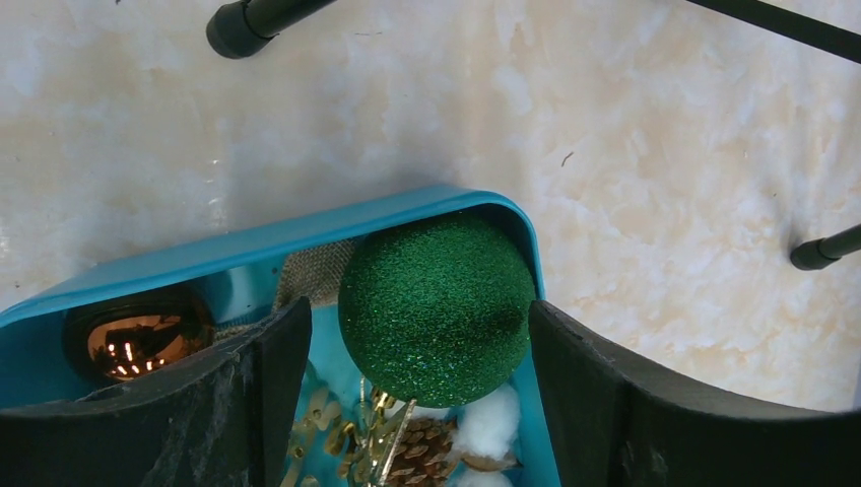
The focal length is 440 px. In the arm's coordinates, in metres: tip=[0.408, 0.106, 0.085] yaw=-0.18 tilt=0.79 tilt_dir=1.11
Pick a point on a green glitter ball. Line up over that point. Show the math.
Green glitter ball: at (438, 286)
Where the gripper would land: (419, 306)
Gap right in the picture ≈ 0.006 m
Gap up in the picture ≈ 0.007 m
Picture right, in the arm's axes = (cos(yaw), sin(yaw)) = (cos(-0.18), sin(-0.18)) = (0.984, -0.179)
Picture up, in the arm's axes = (-sin(yaw), cos(yaw)) = (0.179, 0.984)
Move = gap right · picture right + gap up · picture up = 0.006 · (0.984, -0.179) + 0.007 · (0.179, 0.984) = (0.007, 0.006) m
Target = tip + move = (0.408, 0.106) + (0.007, 0.006) = (0.415, 0.112) m
Distance to move = √(0.007² + 0.006²) = 0.009 m
Lined up already (within 0.02 m)? 0.009 < 0.02, so yes
